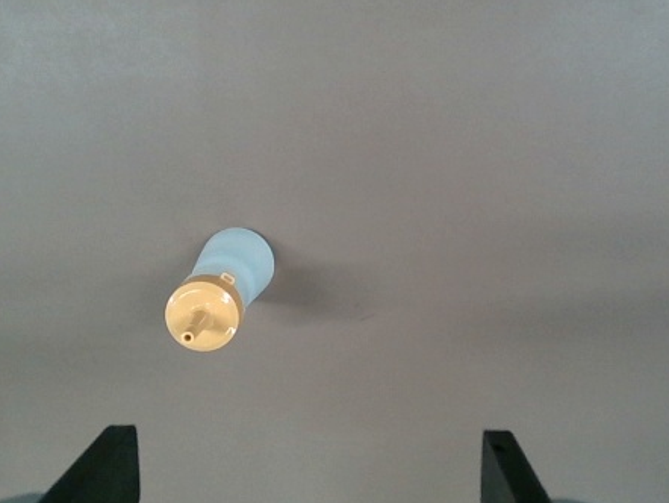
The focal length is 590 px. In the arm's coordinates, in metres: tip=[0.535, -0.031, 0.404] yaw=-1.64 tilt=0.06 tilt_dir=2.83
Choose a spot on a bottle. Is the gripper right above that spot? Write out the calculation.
Bottle: at (223, 291)
Spot straight below the gripper: (344, 217)
Error right in the image ≈ -0.083 m
Error up in the image ≈ -0.028 m
Image right, in the arm's axes = (cos(yaw), sin(yaw)) = (cos(-1.64), sin(-1.64)) = (-0.069, -0.998)
Image up, in the arm's axes = (-sin(yaw), cos(yaw)) = (0.998, -0.069)
Move = error right × image right + error up × image up = -0.083 × (-0.069, -0.998) + (-0.028) × (0.998, -0.069) = (-0.022, 0.085) m
Target = tip + move = (0.535, -0.031) + (-0.022, 0.085) = (0.513, 0.054) m
Distance to move = √((-0.022)² + 0.085²) = 0.088 m
Lined up (within 0.02 m)? 0.088 ≥ 0.02, so no
